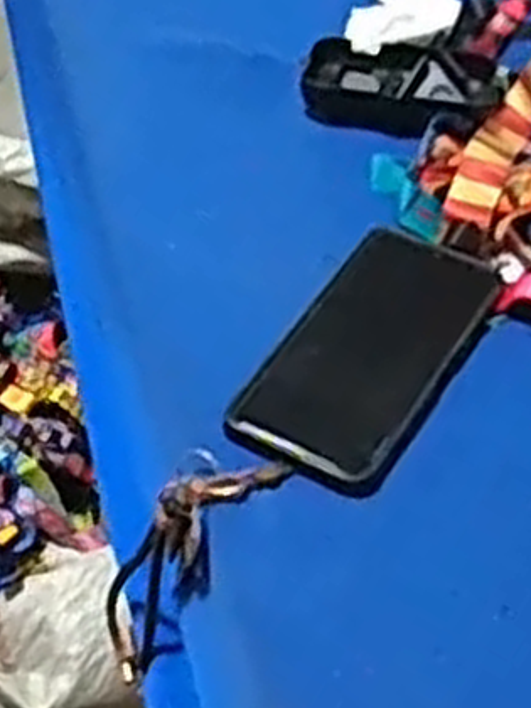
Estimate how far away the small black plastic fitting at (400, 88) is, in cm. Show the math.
Opposite edges: (299, 81), (499, 99)
Physical size ~ 11.8 cm
Size in pixels = sqrt((499 - 299)**2 + (99 - 81)**2) = 201 px
Focal length ~ 1300 px
Distance = focal length * physical size / size in pixels = 1300 * 11.8 / 201 = 76.3 cm
